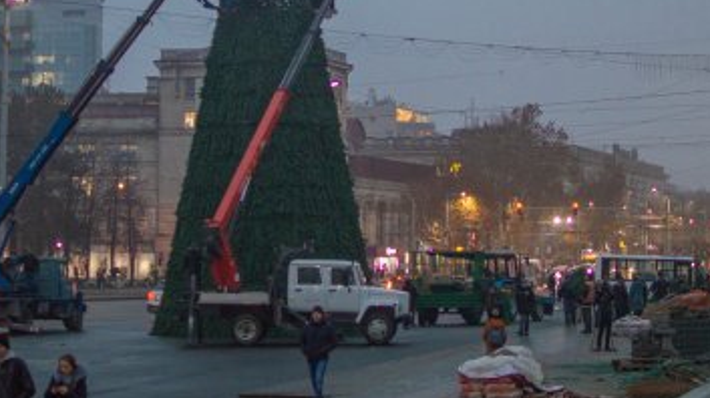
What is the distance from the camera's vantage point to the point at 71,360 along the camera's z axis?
51.1 ft

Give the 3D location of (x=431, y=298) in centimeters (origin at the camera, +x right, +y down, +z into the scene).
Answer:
(262, 342, 5560)

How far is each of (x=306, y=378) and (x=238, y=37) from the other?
1639cm

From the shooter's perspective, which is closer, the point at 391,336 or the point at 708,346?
the point at 708,346

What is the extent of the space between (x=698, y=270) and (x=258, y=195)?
3730cm

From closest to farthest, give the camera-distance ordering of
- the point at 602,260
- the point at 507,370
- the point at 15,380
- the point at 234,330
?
the point at 15,380 → the point at 507,370 → the point at 234,330 → the point at 602,260

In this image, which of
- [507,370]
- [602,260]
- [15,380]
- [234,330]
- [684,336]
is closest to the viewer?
[15,380]

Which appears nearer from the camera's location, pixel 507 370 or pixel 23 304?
pixel 507 370

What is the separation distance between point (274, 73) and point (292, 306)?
668 centimetres

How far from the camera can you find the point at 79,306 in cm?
4819

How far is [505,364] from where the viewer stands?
78.7 feet

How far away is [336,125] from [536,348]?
9.45 meters

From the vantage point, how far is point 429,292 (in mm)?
55657

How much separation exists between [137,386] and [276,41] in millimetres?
17778

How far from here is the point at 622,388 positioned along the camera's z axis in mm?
25909

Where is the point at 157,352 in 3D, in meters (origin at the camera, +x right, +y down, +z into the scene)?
(-4.67, 3.65, 38.06)

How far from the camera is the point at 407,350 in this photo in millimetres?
39848

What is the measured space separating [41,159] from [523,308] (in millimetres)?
13905

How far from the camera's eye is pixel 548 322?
187 ft

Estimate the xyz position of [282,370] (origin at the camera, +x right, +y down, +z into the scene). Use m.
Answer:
(-1.47, 3.48, 32.68)

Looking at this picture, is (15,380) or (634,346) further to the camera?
(634,346)

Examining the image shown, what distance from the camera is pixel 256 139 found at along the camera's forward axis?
137ft

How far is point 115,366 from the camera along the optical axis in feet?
109
